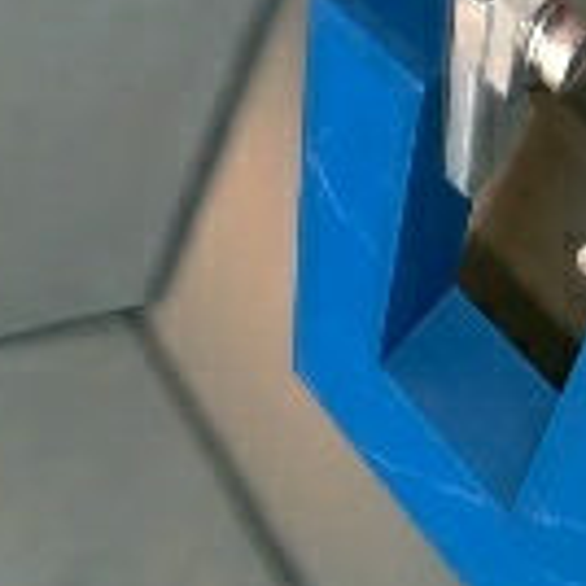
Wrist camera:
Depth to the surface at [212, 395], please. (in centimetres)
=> It's roughly 40 centimetres from the lens.
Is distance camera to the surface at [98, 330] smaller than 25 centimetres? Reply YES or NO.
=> NO
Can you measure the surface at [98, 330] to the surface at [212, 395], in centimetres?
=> They're about 9 centimetres apart.
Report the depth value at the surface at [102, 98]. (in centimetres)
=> The camera is 38 centimetres from the surface at [102, 98].
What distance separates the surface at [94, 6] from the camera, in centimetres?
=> I'd say 36 centimetres.
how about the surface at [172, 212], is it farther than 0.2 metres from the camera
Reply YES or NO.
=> YES
